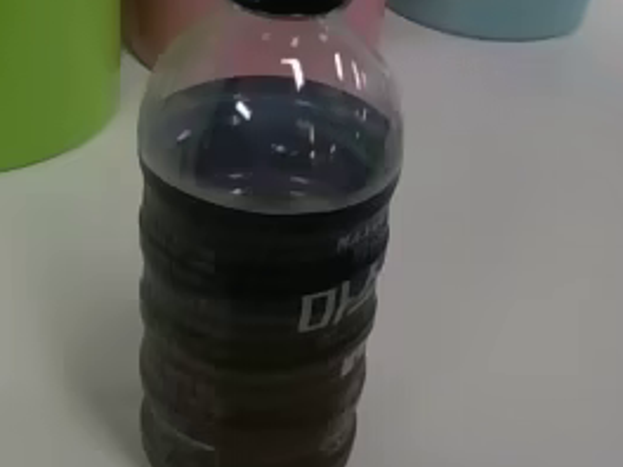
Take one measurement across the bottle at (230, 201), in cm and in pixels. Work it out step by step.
True size ≈ 6.2 cm
Edges: (142, 201), (388, 201)
Size in the image = 388 − 142 = 246 px
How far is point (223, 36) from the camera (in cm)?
21.7
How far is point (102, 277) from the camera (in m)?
0.365
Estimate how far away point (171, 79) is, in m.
0.225
